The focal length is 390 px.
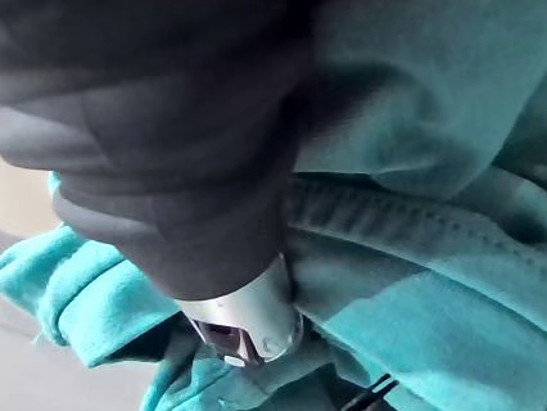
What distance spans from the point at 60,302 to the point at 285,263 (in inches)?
2.87

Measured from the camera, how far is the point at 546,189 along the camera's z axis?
81 millimetres

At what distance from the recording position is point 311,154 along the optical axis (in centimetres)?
7.7

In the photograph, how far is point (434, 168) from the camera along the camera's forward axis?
7.6cm

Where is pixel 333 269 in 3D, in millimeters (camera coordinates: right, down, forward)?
(14, 15, 89)

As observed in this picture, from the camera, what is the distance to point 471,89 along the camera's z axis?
0.063 metres

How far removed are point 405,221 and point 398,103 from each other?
0.027 metres

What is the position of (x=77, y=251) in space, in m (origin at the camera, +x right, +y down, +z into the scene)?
(-0.062, 0.015, 0.127)

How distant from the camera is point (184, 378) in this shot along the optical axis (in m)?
0.113

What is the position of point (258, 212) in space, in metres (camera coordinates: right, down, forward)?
(-0.002, 0.001, 0.068)

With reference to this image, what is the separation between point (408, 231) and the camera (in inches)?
3.19

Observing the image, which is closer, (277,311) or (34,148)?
(34,148)

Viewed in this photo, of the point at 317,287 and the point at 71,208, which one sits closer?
the point at 71,208

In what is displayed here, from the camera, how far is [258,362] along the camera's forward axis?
9.2cm

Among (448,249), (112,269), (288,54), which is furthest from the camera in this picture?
(112,269)

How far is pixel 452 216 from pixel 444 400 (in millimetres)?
39

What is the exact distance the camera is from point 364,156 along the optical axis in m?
0.074

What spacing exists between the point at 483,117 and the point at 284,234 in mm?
43

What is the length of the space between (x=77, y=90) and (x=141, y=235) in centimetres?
2.5

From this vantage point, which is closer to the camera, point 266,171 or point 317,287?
point 266,171

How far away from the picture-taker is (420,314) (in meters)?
0.079

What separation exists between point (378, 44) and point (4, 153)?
5.9 centimetres

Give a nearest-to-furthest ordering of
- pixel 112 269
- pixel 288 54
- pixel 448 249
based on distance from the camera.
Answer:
pixel 288 54
pixel 448 249
pixel 112 269
